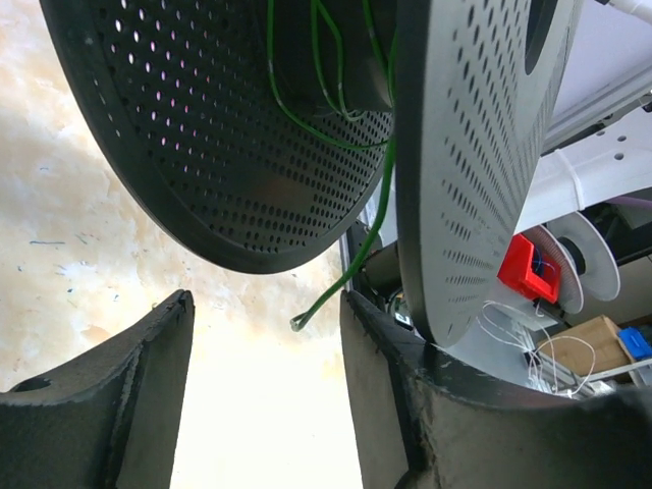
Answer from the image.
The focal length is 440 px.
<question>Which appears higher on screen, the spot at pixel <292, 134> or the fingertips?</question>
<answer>the spot at pixel <292, 134></answer>
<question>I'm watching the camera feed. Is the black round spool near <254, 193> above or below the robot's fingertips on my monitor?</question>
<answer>above</answer>
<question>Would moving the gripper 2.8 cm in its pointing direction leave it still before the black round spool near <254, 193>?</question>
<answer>nope</answer>
